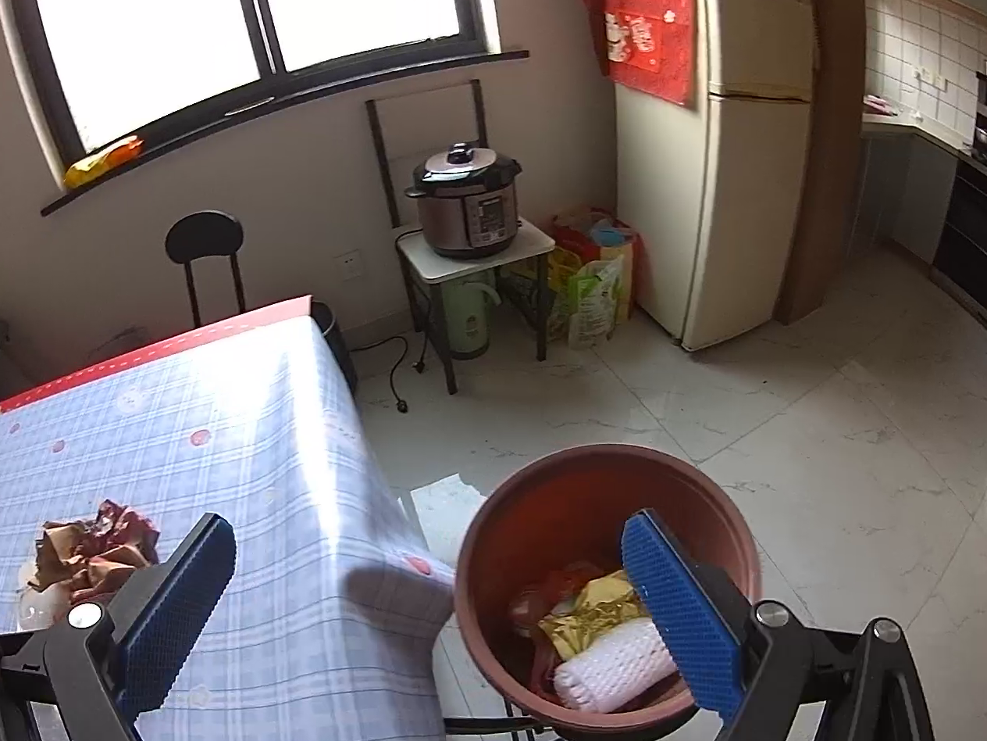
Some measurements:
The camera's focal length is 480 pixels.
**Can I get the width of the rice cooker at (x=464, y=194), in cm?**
It measures about 27.6 cm.

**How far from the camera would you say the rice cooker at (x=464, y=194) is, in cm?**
It's roughly 111.6 cm from the lens.

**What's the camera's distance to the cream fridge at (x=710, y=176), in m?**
About 1.038 m.

